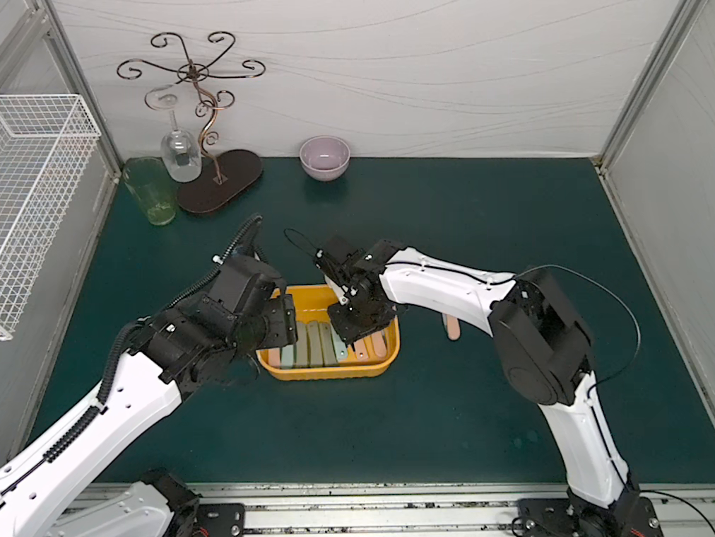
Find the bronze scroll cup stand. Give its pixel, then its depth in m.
(222, 182), 1.179 m
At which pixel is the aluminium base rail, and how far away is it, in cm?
(449, 523), 77.0 cm
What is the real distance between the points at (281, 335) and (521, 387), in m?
0.30
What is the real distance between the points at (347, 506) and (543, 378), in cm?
41.9
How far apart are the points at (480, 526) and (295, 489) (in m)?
0.28
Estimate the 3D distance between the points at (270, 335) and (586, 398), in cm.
38.8
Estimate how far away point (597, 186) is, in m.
1.22
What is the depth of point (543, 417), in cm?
62.6
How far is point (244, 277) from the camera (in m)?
0.56
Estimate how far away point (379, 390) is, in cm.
89.6
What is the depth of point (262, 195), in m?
1.21
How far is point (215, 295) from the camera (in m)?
0.57
